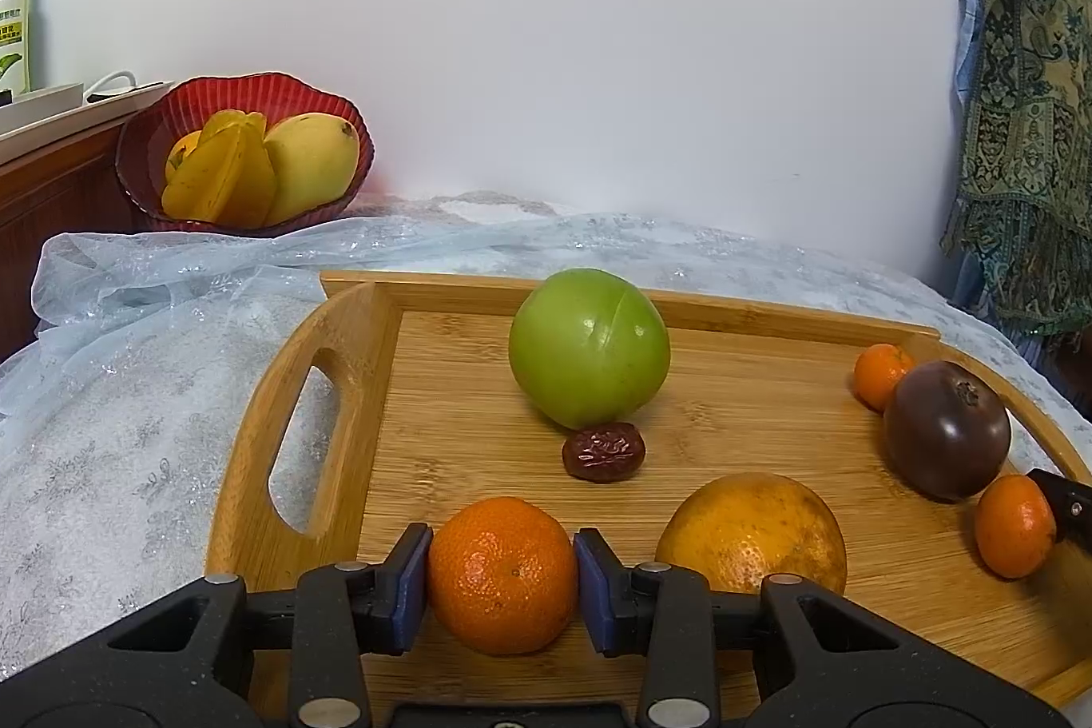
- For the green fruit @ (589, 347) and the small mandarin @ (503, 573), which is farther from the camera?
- The green fruit, it's more distant.
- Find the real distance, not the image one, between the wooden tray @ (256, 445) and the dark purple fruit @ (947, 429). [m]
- About 0.258 m, straight-line.
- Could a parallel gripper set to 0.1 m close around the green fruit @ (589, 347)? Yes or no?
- yes
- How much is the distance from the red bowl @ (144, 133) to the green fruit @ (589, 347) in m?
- Somewhere around 0.440 m.
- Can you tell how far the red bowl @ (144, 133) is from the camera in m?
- Its depth is about 0.401 m.
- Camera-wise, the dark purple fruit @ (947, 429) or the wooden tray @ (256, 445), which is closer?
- The wooden tray, I think.
